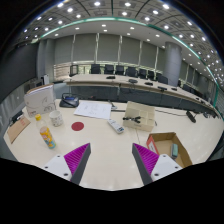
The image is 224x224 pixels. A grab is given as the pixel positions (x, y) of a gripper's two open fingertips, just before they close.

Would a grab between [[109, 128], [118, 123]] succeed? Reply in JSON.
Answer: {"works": true}

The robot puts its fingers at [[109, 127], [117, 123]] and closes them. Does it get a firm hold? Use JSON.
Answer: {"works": true}

